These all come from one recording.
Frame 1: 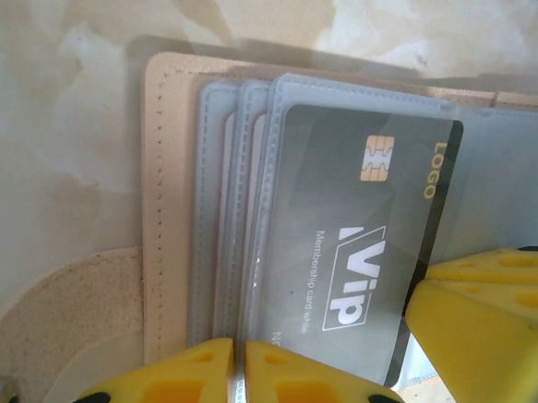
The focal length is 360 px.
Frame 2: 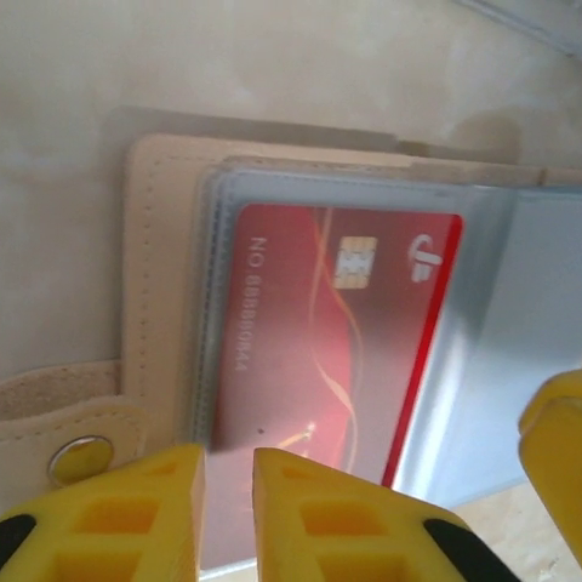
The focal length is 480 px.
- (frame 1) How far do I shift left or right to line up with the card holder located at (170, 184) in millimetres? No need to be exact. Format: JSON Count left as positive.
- {"left_mm": 15}
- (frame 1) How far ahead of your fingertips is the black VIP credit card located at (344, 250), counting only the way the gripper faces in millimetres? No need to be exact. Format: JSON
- {"answer_mm": 11}
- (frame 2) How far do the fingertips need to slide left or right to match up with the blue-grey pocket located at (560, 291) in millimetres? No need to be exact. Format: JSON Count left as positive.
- {"left_mm": -92}
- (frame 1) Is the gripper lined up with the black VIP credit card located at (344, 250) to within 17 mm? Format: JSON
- {"answer": false}
